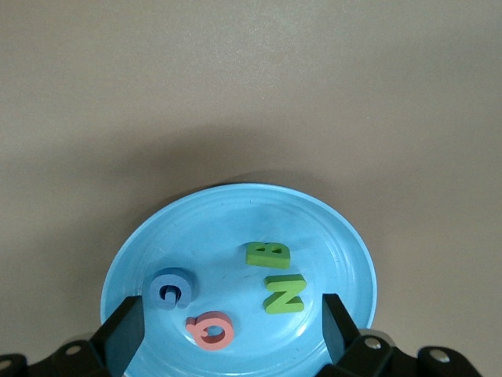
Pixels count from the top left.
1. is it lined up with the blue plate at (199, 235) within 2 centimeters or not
no
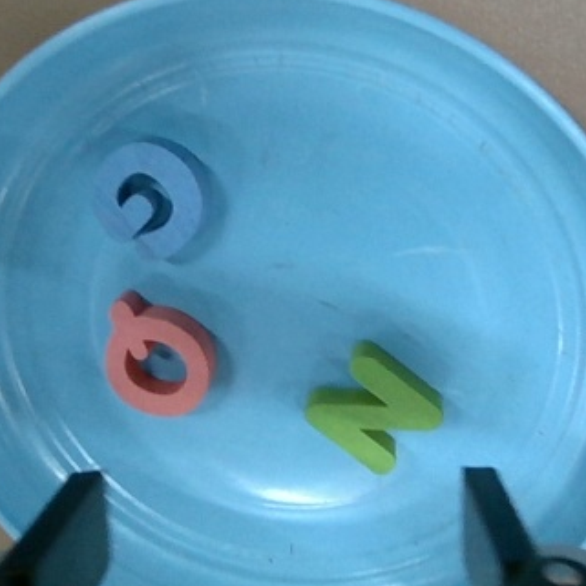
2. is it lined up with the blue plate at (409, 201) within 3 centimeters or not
no
